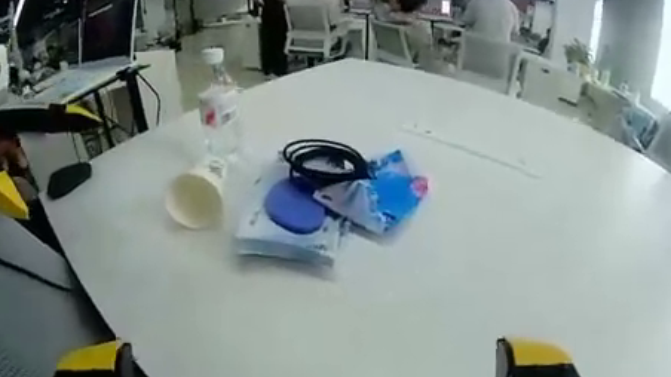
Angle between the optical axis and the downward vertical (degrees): 56 deg
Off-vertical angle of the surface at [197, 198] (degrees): 7 deg
